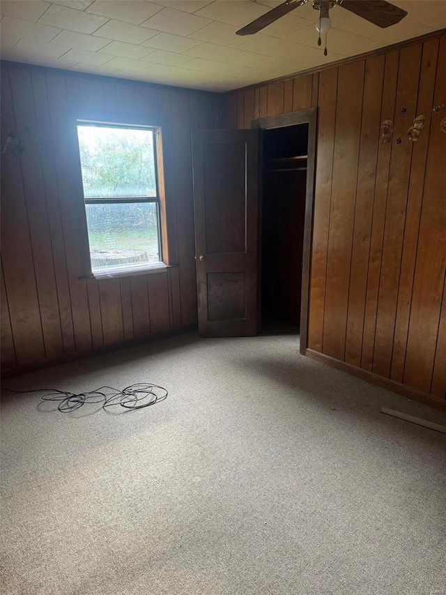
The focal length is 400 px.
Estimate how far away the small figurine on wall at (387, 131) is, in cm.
295.5
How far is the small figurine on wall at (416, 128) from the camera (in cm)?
277.1
